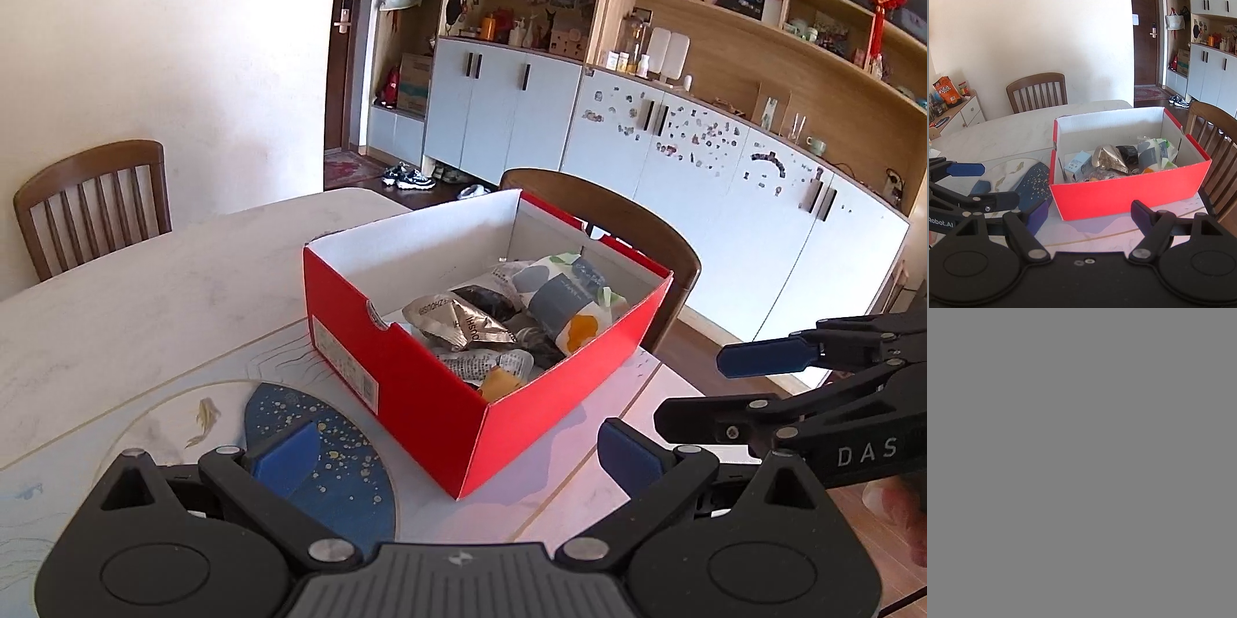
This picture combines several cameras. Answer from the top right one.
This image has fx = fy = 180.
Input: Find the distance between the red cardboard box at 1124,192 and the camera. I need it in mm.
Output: around 276 mm
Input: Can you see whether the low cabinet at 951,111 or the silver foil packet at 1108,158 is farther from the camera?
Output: the low cabinet
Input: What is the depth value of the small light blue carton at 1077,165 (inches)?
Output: around 15.2 in
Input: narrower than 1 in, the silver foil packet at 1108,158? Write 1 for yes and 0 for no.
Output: 0
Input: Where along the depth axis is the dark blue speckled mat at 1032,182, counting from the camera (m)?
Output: around 0.407 m
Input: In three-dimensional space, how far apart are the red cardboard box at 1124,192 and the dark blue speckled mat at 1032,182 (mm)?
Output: around 234 mm
